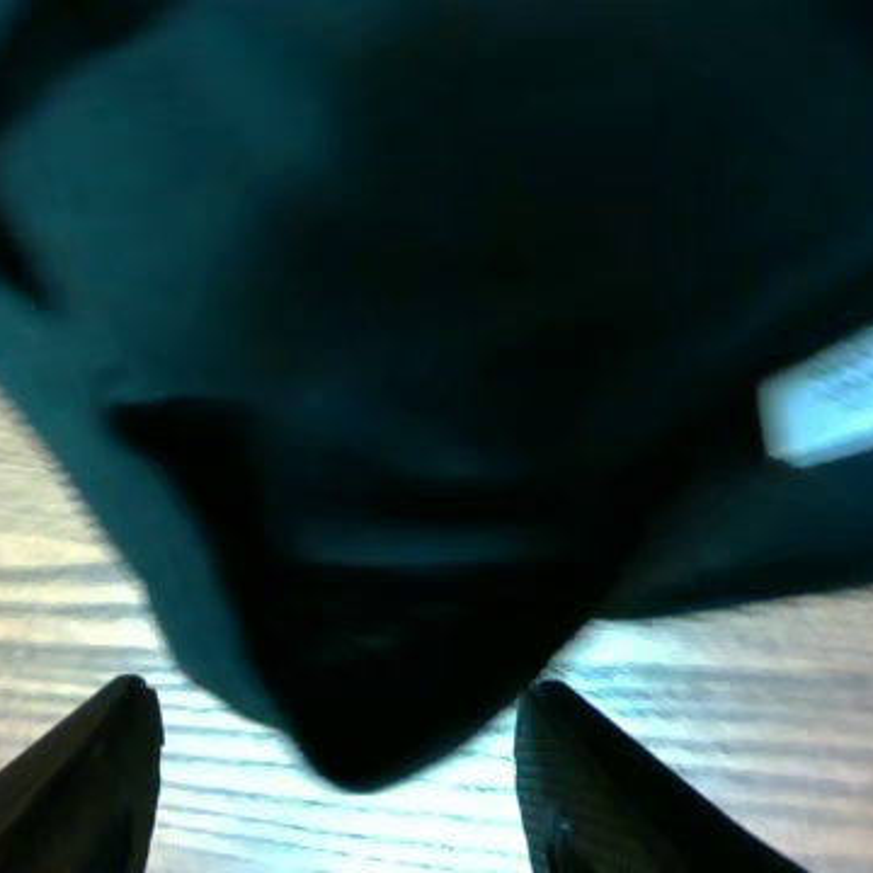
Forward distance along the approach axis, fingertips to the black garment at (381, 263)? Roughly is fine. 9 cm
